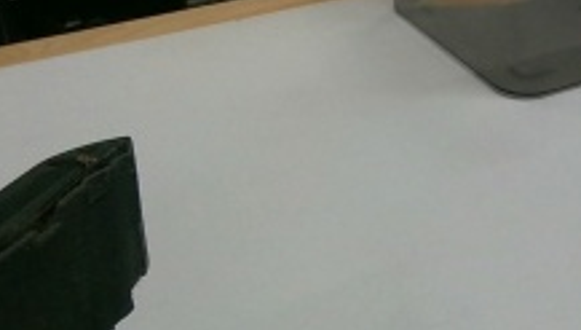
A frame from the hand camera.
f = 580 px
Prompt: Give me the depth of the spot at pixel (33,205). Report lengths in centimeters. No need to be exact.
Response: 7 cm

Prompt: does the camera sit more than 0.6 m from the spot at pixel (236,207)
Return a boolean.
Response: False

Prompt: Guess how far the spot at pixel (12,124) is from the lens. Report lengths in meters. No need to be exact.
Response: 0.34 m

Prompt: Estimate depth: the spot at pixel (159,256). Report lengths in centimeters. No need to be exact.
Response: 24 cm

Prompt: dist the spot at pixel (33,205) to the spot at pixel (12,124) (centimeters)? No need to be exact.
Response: 29 cm

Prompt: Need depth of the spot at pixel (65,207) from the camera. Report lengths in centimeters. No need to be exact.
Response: 8 cm

